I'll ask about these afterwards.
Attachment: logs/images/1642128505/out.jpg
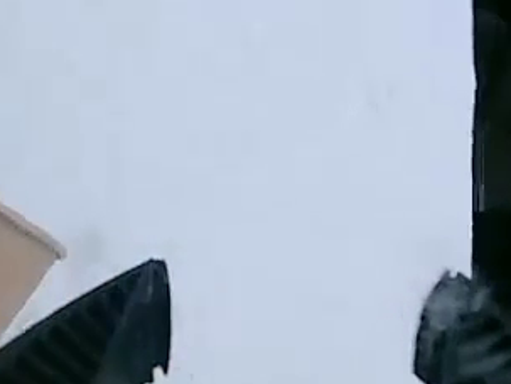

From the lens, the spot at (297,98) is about 39.2 cm away.
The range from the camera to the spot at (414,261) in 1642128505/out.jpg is 43.4 cm.
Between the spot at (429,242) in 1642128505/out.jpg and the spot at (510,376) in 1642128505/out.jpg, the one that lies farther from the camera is the spot at (429,242) in 1642128505/out.jpg.
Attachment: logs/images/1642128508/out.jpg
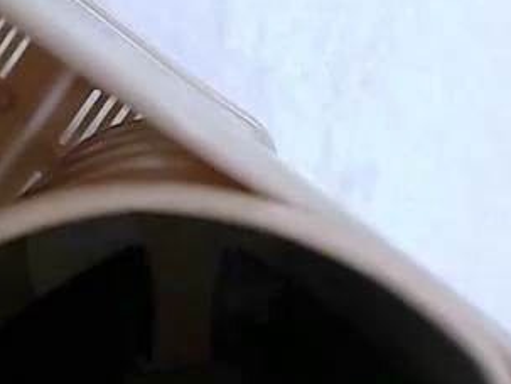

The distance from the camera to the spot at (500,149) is 26.5 cm.
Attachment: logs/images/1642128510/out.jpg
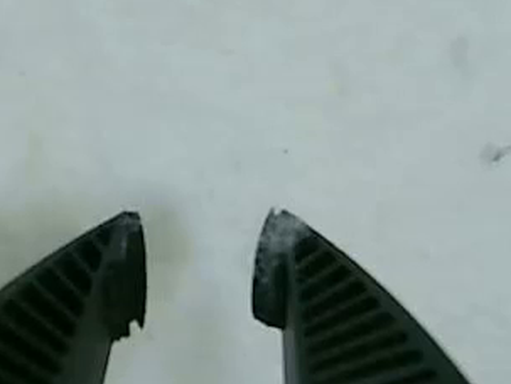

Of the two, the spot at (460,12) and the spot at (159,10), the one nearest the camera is the spot at (159,10).
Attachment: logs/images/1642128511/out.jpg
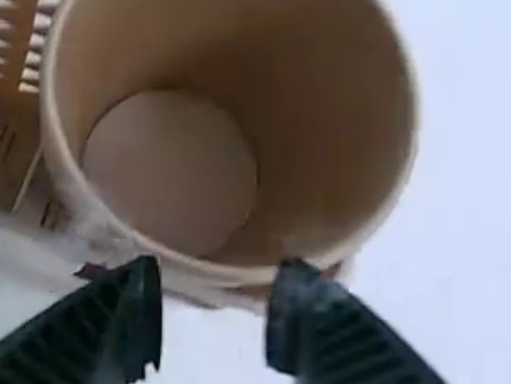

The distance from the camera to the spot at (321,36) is 18.2 cm.
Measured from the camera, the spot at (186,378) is 31.5 cm away.
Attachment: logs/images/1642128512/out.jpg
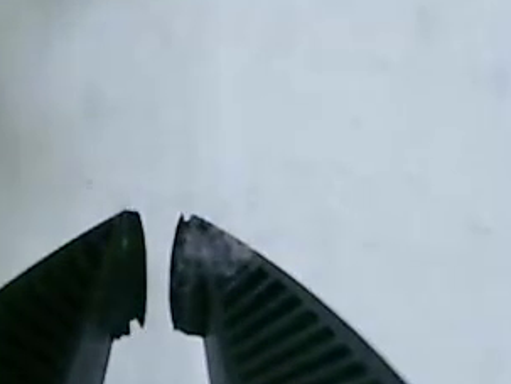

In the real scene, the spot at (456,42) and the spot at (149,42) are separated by 7.5 cm, point to point.
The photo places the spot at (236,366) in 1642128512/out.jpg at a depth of 10.3 cm.
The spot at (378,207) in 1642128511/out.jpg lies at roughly 16.1 cm from the camera.
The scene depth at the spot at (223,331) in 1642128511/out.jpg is 32.4 cm.
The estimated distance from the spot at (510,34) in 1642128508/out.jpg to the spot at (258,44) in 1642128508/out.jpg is 9.2 cm.
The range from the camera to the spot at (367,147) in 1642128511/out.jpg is 17.7 cm.
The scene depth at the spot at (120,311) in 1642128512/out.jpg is 12.3 cm.
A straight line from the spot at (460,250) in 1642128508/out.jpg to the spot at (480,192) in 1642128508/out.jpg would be 2.1 cm long.
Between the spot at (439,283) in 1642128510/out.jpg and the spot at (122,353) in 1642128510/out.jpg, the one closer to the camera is the spot at (122,353) in 1642128510/out.jpg.
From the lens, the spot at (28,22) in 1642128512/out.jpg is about 15.6 cm away.
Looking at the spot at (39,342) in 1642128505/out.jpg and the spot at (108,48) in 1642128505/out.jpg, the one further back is the spot at (108,48) in 1642128505/out.jpg.
